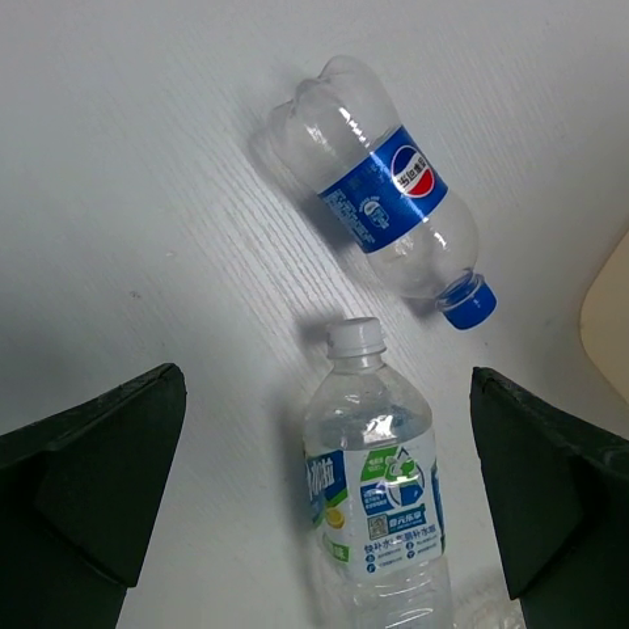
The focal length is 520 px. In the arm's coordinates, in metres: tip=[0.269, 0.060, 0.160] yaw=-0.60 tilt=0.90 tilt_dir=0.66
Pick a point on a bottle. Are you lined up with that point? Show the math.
Bottle: at (341, 138)
Where the gripper would land if lowered straight down: (238, 338)
Error right in the picture ≈ 0.040 m
Error up in the picture ≈ 0.100 m
Picture right, in the arm's axes = (cos(yaw), sin(yaw)) = (cos(-0.60), sin(-0.60)) = (0.825, -0.565)
Picture up, in the arm's axes = (-sin(yaw), cos(yaw)) = (0.565, 0.825)
Move = error right · picture right + error up · picture up = 0.040 · (0.825, -0.565) + 0.100 · (0.565, 0.825) = (0.089, 0.060) m
New position = tip + move = (0.269, 0.060) + (0.089, 0.060) = (0.358, 0.120) m
Distance to move = √(0.089² + 0.060²) = 0.107 m
Lined up (within 0.02 m)? 0.107 ≥ 0.02, so no
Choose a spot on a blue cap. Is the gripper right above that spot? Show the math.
Blue cap: at (465, 315)
Where the gripper would land if lowered straight down: (238, 338)
Error right in the picture ≈ 0.120 m
Error up in the picture ≈ 0.013 m
Picture right, in the arm's axes = (cos(yaw), sin(yaw)) = (cos(-0.60), sin(-0.60)) = (0.825, -0.565)
Picture up, in the arm's axes = (-sin(yaw), cos(yaw)) = (0.565, 0.825)
Move = error right · picture right + error up · picture up = 0.120 · (0.825, -0.565) + 0.013 · (0.565, 0.825) = (0.106, -0.057) m
New position = tip + move = (0.269, 0.060) + (0.106, -0.057) = (0.375, 0.003) m
Distance to move = √(0.106² + (-0.057)²) = 0.120 m
Lined up (within 0.02 m)? 0.120 ≥ 0.02, so no
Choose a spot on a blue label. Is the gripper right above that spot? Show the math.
Blue label: at (393, 190)
Where the gripper would land if lowered straight down: (238, 338)
Error right in the picture ≈ 0.067 m
Error up in the picture ≈ 0.076 m
Picture right, in the arm's axes = (cos(yaw), sin(yaw)) = (cos(-0.60), sin(-0.60)) = (0.825, -0.565)
Picture up, in the arm's axes = (-sin(yaw), cos(yaw)) = (0.565, 0.825)
Move = error right · picture right + error up · picture up = 0.067 · (0.825, -0.565) + 0.076 · (0.565, 0.825) = (0.098, 0.025) m
New position = tip + move = (0.269, 0.060) + (0.098, 0.025) = (0.367, 0.085) m
Distance to move = √(0.098² + 0.025²) = 0.101 m
Lined up (within 0.02 m)? 0.101 ≥ 0.02, so no
